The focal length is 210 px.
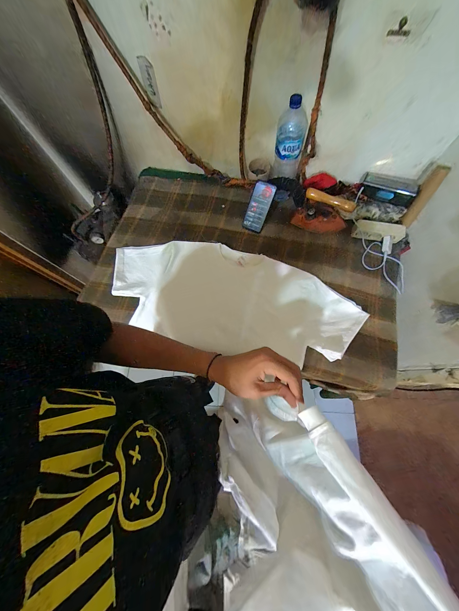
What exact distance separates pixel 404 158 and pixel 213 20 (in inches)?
25.95

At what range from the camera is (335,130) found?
61.4 cm

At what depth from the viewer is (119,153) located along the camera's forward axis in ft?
3.381

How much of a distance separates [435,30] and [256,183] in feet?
1.570

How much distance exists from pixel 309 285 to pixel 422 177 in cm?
51.7

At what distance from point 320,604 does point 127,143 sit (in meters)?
1.394

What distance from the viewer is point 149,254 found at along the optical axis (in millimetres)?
759

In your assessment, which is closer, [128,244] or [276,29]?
[276,29]

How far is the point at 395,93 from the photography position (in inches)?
20.76

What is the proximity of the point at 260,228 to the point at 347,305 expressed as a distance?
41.0cm

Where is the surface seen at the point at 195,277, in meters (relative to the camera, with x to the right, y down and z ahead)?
(-0.116, -0.098, 0.728)

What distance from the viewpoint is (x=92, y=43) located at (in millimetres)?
594

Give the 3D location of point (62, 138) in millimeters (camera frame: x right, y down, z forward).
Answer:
(-771, -771, 973)

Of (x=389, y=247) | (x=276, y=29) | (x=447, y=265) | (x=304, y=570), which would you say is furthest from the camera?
(x=389, y=247)

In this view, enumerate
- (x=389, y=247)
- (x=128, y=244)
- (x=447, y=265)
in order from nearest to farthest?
(x=447, y=265) < (x=389, y=247) < (x=128, y=244)

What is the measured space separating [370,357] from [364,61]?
755mm

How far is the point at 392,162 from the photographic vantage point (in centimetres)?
68.2

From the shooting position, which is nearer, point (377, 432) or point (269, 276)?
point (269, 276)

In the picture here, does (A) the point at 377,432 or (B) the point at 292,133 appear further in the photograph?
(A) the point at 377,432

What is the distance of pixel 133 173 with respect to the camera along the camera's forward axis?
3.694 feet

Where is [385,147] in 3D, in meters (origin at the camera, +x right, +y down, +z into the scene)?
(0.494, -0.499, 0.651)

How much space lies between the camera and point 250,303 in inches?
28.16

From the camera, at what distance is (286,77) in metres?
0.541
